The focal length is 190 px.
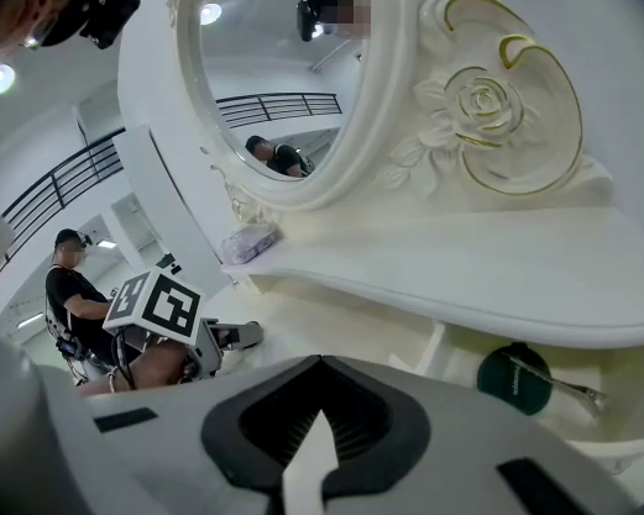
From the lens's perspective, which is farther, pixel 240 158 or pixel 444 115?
pixel 240 158

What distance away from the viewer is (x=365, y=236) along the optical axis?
23.3cm

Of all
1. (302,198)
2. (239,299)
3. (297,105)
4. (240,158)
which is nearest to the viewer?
(302,198)

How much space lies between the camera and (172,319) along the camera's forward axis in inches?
5.61

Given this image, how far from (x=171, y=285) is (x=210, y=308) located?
1.405ft

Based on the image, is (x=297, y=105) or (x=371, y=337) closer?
(x=371, y=337)

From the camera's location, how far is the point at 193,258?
43.51 inches

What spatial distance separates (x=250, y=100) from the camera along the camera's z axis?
3458 mm

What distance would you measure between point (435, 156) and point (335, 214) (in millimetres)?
161

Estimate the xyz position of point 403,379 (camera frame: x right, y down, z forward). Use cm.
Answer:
(3.8, 5.8, 7.4)

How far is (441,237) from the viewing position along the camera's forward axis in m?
0.15

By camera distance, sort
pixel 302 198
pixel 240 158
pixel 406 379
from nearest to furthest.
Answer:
pixel 406 379
pixel 302 198
pixel 240 158

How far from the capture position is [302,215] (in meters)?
0.34

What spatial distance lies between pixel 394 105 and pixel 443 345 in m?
0.20

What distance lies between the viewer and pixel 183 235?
3.470ft

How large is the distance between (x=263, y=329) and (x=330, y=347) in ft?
0.48

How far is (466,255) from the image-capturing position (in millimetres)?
116

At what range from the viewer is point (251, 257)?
0.39 meters

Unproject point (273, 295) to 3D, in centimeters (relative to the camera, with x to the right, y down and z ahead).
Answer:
(-10.8, 8.5, 40.4)

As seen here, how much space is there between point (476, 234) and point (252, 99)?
5.25 meters

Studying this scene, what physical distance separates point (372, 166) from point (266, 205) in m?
0.24

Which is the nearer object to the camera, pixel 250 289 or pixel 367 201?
pixel 367 201

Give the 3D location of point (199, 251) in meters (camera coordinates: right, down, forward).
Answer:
(-0.821, -0.046, 1.129)
